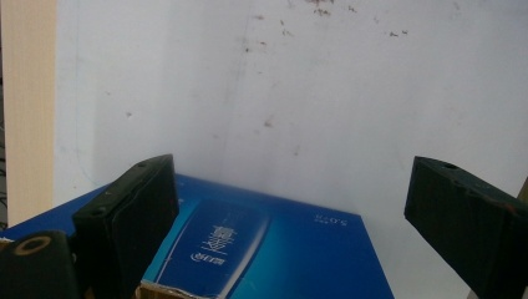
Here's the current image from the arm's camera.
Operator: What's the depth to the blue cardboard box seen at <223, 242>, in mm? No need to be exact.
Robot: 198 mm
